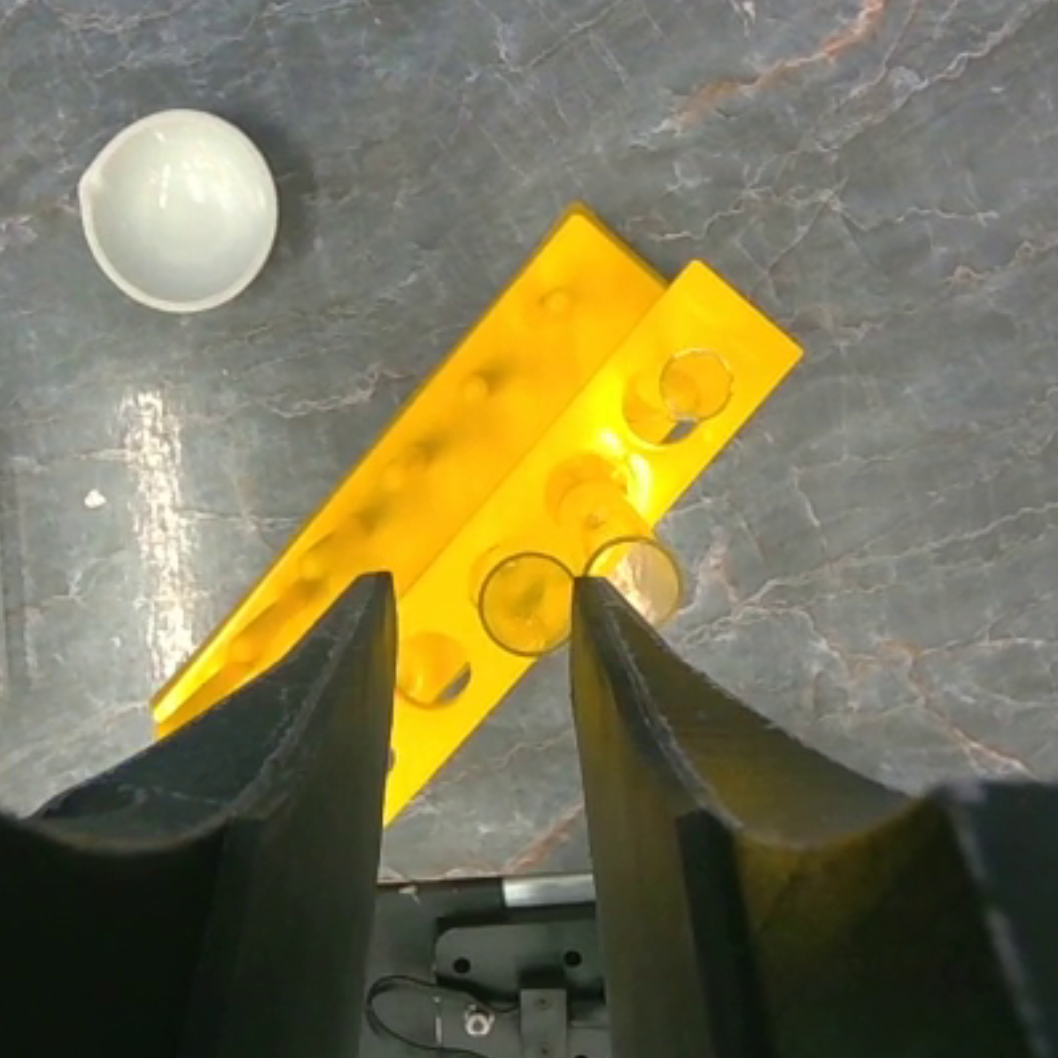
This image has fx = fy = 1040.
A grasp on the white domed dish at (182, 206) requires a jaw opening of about 2.6 inches.
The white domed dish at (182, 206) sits 13.7 inches from the camera.
